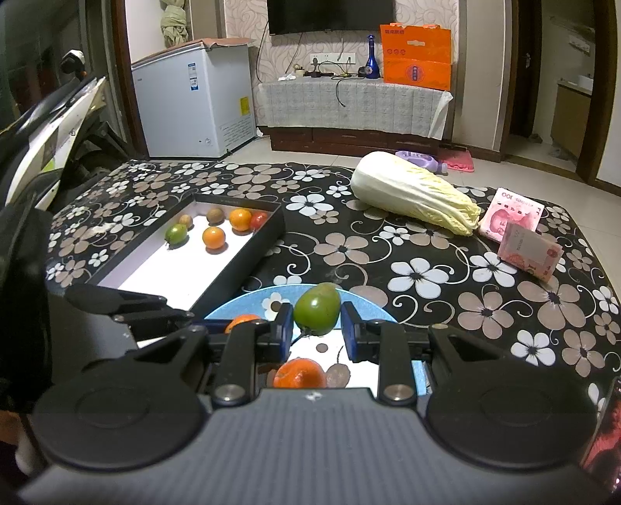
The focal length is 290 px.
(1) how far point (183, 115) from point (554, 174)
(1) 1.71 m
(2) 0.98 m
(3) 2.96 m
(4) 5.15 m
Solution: 3
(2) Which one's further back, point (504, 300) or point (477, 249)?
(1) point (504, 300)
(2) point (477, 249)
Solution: 2
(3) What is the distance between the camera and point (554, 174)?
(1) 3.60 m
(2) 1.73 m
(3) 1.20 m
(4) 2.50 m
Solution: 2
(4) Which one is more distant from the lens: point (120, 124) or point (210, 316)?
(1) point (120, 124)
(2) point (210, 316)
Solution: 1
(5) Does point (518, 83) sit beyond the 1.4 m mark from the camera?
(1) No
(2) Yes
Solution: 2
